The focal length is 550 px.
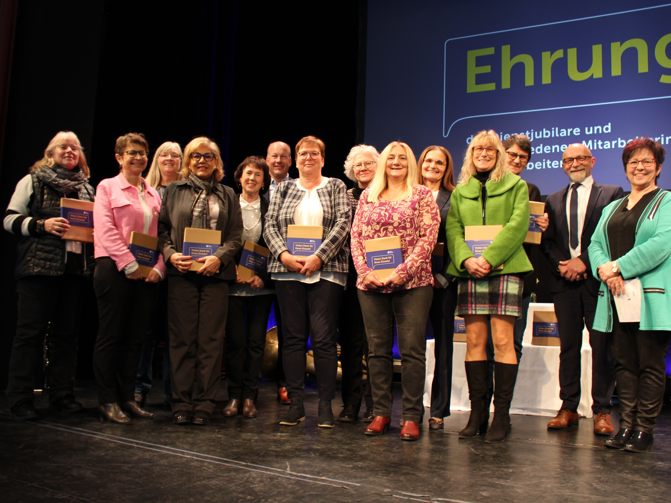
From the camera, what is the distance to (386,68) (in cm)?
539

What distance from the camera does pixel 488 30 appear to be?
4.94 meters

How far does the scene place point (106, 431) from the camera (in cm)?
267

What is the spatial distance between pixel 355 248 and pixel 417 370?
0.69 m

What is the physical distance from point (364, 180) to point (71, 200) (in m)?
1.68

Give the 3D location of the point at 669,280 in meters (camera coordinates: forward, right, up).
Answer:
(2.51, 1.53, -0.13)

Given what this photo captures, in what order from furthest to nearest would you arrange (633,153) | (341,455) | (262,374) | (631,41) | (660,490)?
(262,374), (631,41), (633,153), (341,455), (660,490)

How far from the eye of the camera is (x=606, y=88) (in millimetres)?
4428

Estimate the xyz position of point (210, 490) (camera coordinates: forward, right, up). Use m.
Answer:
(1.78, -0.40, -0.77)

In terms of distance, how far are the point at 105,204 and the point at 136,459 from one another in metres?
1.43

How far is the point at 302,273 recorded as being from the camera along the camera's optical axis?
2.89 m

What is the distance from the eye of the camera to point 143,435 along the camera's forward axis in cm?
259

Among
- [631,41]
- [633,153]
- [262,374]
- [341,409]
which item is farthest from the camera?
[262,374]

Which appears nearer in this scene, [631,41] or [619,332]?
[619,332]

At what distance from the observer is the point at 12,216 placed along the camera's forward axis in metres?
3.06

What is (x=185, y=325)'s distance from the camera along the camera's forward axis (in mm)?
2942

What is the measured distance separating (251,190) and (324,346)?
1150mm

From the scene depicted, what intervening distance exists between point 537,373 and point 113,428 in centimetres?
269

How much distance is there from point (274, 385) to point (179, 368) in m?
1.99

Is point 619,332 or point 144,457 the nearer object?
point 144,457

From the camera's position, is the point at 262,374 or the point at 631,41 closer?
the point at 631,41

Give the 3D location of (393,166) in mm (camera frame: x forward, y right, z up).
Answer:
(2822, 296, 435)

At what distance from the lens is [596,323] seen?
273cm
